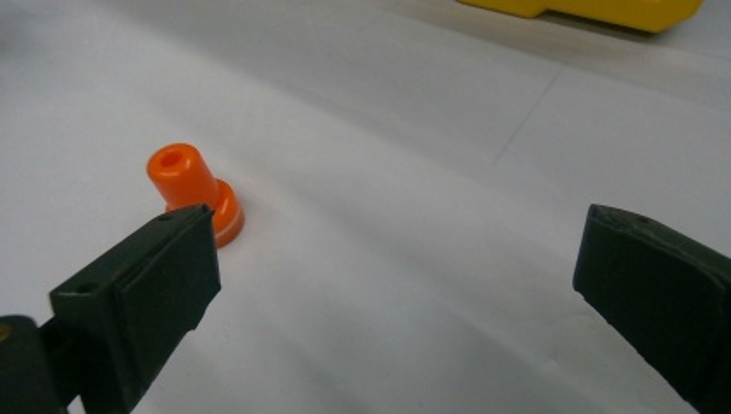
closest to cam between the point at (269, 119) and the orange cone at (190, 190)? The orange cone at (190, 190).
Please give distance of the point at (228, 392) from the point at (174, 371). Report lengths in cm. About 2.0 cm.
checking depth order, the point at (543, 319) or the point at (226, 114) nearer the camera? The point at (543, 319).
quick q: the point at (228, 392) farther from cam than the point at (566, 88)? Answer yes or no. No.
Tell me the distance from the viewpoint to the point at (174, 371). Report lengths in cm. About 11.8 cm.
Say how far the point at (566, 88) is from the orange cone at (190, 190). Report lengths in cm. About 18.4 cm.
